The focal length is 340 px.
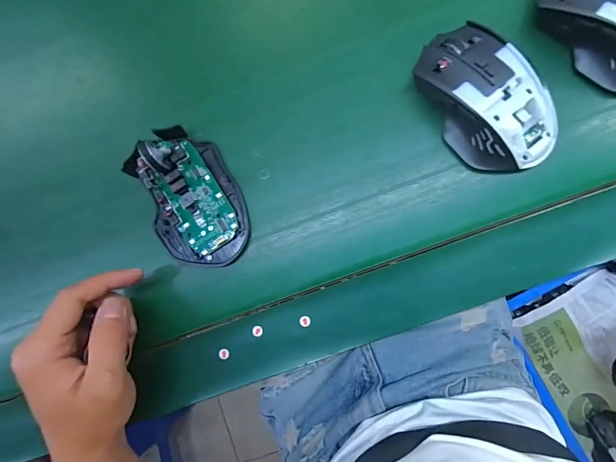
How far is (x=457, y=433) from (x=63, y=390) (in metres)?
0.333

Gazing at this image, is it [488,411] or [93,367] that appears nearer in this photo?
[93,367]

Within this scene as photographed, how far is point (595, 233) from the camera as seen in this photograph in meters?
0.238

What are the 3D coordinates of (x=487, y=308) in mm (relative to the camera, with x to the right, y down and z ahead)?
(217, 94, 392)

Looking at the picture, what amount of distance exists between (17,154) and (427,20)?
0.607 meters

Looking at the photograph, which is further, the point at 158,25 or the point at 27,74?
the point at 158,25

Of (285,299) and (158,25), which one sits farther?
(158,25)

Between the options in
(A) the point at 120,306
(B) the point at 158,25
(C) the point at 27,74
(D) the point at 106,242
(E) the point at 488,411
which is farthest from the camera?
(D) the point at 106,242

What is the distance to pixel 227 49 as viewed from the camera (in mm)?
549

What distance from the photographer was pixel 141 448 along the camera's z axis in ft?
2.658

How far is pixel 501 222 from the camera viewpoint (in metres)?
0.255

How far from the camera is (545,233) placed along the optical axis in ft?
0.806

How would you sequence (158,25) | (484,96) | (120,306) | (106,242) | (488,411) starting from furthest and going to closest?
(106,242) → (158,25) → (488,411) → (120,306) → (484,96)

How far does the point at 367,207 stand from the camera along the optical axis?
0.265 metres

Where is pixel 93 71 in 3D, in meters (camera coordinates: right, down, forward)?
(-0.264, -0.198, 0.450)

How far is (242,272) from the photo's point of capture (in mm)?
278

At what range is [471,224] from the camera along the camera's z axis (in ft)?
0.845

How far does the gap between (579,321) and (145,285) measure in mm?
660

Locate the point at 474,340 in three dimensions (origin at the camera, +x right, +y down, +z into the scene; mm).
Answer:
(200, 131, 391)

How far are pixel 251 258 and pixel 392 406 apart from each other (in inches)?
9.55

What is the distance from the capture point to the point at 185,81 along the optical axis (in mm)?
525

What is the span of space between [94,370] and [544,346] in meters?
0.650

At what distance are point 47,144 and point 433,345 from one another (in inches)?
19.83
